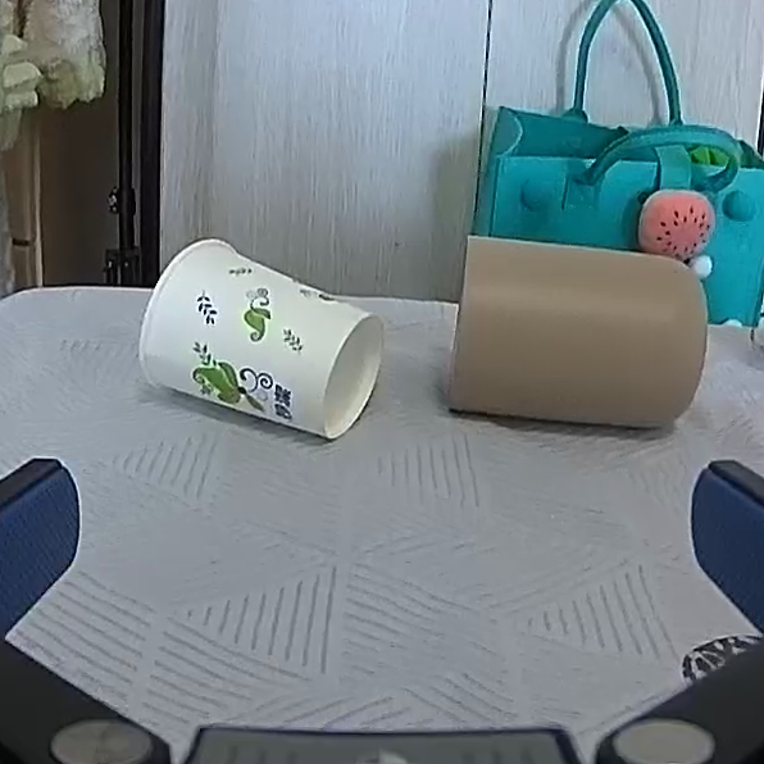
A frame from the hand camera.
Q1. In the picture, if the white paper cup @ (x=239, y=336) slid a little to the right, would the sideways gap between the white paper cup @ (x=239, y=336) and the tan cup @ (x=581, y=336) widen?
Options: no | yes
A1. no

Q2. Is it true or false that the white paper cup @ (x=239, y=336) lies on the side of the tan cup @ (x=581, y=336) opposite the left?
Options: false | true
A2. false

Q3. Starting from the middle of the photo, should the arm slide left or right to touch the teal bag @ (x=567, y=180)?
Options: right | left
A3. right

